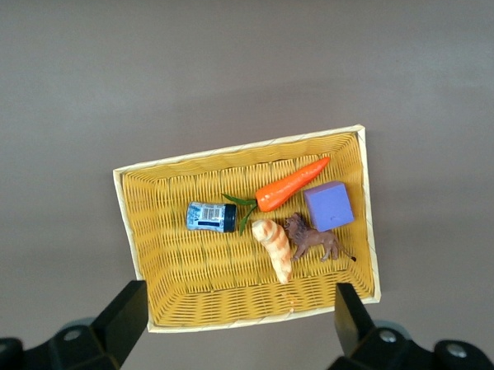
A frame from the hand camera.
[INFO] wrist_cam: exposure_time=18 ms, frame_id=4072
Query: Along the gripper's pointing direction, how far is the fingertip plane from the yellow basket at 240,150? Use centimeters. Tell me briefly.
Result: Something like 31.4 cm.
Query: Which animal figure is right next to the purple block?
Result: A brown lion
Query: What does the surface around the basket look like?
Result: Plain, smooth and grey
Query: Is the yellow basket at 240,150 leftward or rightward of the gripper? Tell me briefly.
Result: Confirmed: left.
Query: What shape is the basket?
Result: Rectangular
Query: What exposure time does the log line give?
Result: 18 ms
